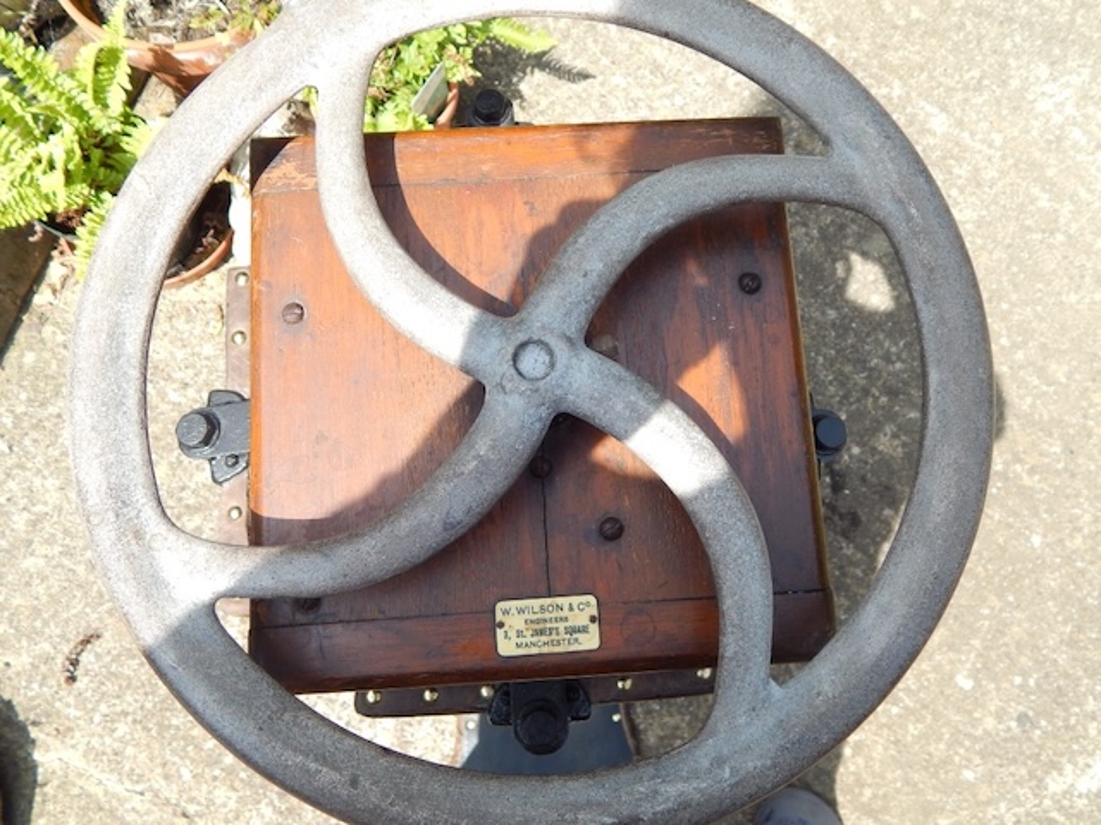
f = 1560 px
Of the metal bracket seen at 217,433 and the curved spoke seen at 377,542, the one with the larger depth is the metal bracket.
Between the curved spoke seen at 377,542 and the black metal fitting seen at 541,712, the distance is 20.0 centimeters.
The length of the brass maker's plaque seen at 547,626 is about 6.6 centimeters.
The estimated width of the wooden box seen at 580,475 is 36.9 centimeters.
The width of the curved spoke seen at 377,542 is 3.3 centimeters.
